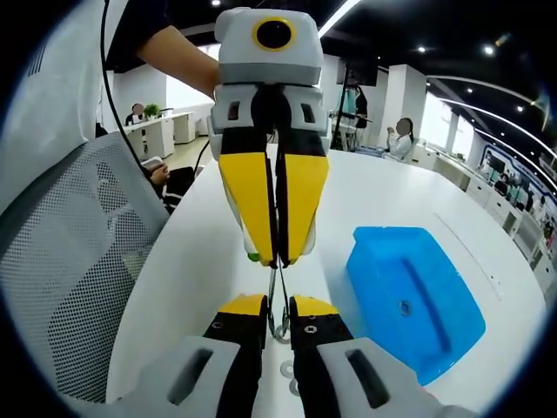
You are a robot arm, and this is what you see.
Q1. distance between pixel (x=282, y=173) and pixel (x=137, y=190)? Give it in meters.
A1. 0.237 metres

Q2. how far pixel (x=133, y=225) from pixel (x=191, y=219)
Give it in meters.
A2. 0.091 metres

Q3. Estimate the distance between the camera and pixel (x=191, y=219). Give it in meters.
A3. 0.254 metres

Q4. For pixel (x=133, y=225) and pixel (x=148, y=101), whose distance to the camera is larger?
A4. pixel (x=148, y=101)

Q5. Let me know whether pixel (x=282, y=173) is farther from the camera than 0.2 metres. (yes/no)
A5. no

Q6. From where this photo was taken, how far away is pixel (x=301, y=260)? Give it in meters.
A6. 0.210 metres

Q7. Which of pixel (x=137, y=190) and pixel (x=224, y=366) is the camera farther from?
A7. pixel (x=137, y=190)

Q8. Tell me the distance between pixel (x=301, y=260) and pixel (x=148, y=101). Give it in meters.
A8. 5.156 metres

